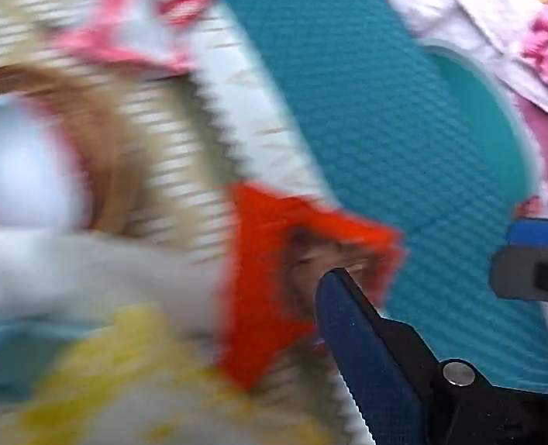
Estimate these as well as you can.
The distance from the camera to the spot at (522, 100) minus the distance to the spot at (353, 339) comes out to 47.5 centimeters.
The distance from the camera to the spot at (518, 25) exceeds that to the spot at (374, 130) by 24.6 centimeters.
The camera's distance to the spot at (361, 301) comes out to 10.5 centimeters.
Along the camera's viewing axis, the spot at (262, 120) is 26.3 centimeters out.
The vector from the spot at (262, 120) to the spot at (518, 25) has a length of 49.4 centimeters.
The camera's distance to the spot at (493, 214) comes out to 33.9 centimeters.
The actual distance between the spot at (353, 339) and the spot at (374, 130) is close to 22.4 centimeters.
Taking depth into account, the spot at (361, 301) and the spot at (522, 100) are 60.1 centimeters apart.
